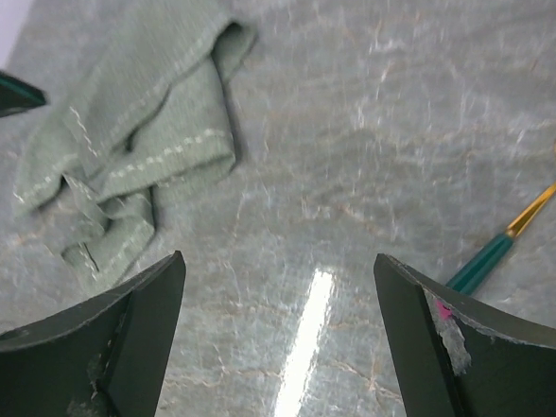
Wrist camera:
The point at (382, 107) — depth (cm)?
=> 30.3cm
I'd like to know the distance between the point at (414, 366) and the point at (472, 60). Answer in cm.
=> 26.1cm
What distance separates the point at (74, 367) from the point at (479, 378) (cm)?
=> 7.9cm
Please tell me the depth of the point at (464, 252) as seen from the camera. Answer in cm.
=> 24.9cm
Please report the distance between the lens and the point at (450, 205). Answer in cm.
=> 26.0cm
Please verify whether the lens is less than 10cm from the point at (74, 367). Write 1 for yes and 0 for no.
=> 1
How far is it from the point at (382, 107) over to the point at (464, 252) (cm)?
=> 13.2cm
camera distance: the point at (479, 378) less than the point at (472, 60)? Write 1 for yes and 0 for no.
=> 1
